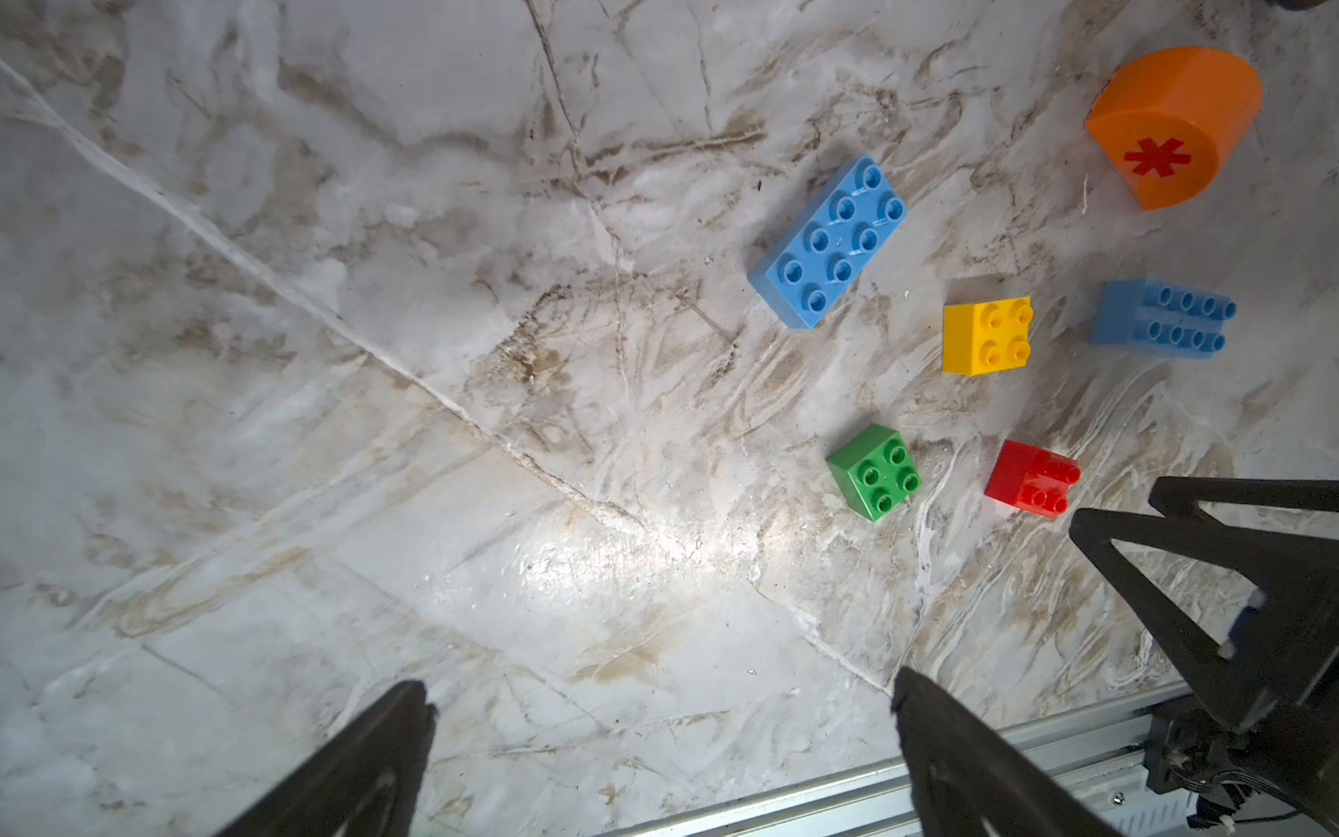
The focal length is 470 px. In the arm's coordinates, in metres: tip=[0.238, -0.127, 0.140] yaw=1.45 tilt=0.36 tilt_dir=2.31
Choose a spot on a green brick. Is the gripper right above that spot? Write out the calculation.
Green brick: at (872, 466)
Where the gripper would land: (595, 493)
Offset right in the image ≈ 0.128 m
Offset up in the image ≈ 0.010 m
Image right, in the arm's axes = (cos(yaw), sin(yaw)) = (cos(1.45), sin(1.45)) = (0.121, 0.993)
Image up, in the arm's axes = (-sin(yaw), cos(yaw)) = (-0.993, 0.121)
Move = offset right * image right + offset up * image up = 0.128 * (0.121, 0.993) + 0.010 * (-0.993, 0.121) = (0.006, 0.128) m
Goal = tip + move = (0.238, -0.127) + (0.006, 0.128) = (0.244, 0.001) m
Distance to move = sqrt(0.006^2 + 0.128^2) = 0.128 m
Lined up (within 0.02 m)? 0.128 >= 0.02, so no
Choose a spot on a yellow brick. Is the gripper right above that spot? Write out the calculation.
Yellow brick: at (987, 326)
Where the gripper would land: (595, 493)
Offset right in the image ≈ 0.182 m
Offset up in the image ≈ 0.070 m
Image right, in the arm's axes = (cos(yaw), sin(yaw)) = (cos(1.45), sin(1.45)) = (0.121, 0.993)
Image up, in the arm's axes = (-sin(yaw), cos(yaw)) = (-0.993, 0.121)
Move = offset right * image right + offset up * image up = 0.182 * (0.121, 0.993) + 0.070 * (-0.993, 0.121) = (-0.047, 0.189) m
Goal = tip + move = (0.238, -0.127) + (-0.047, 0.189) = (0.191, 0.062) m
Distance to move = sqrt((-0.047)^2 + 0.189^2) = 0.195 m
Lined up (within 0.02 m)? 0.195 >= 0.02, so no
